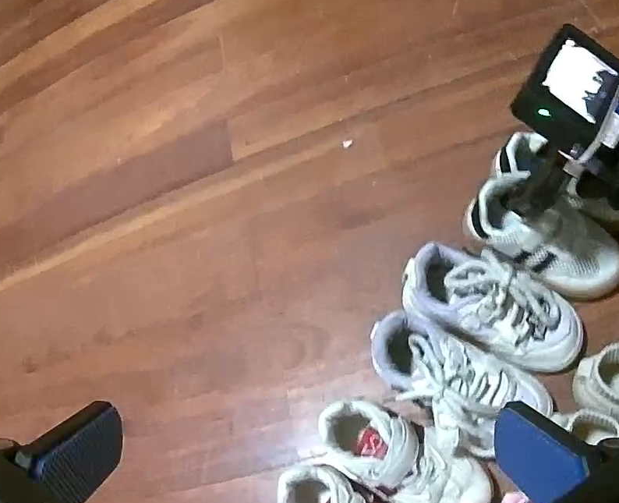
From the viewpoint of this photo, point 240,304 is 0.621 meters away.
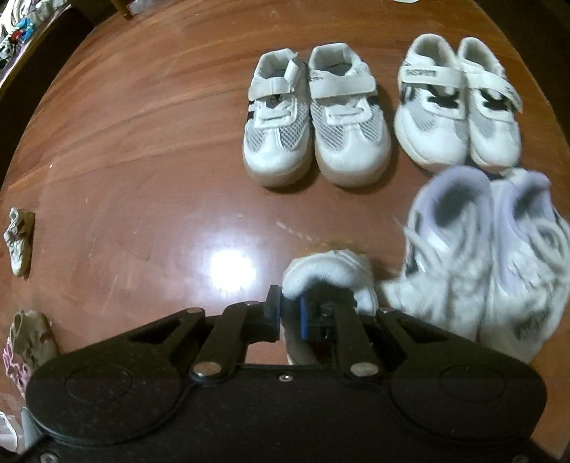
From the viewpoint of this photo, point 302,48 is 0.326 meters away.
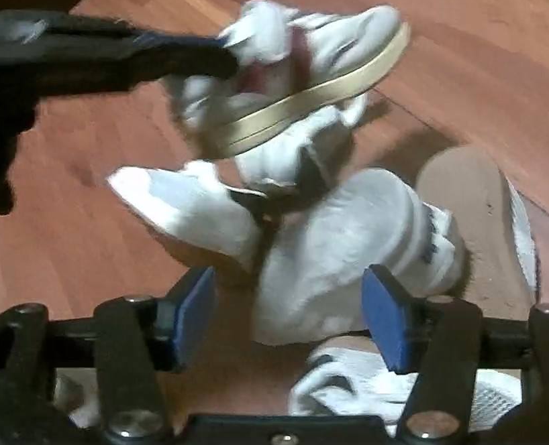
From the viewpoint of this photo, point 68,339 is 0.086 meters away.
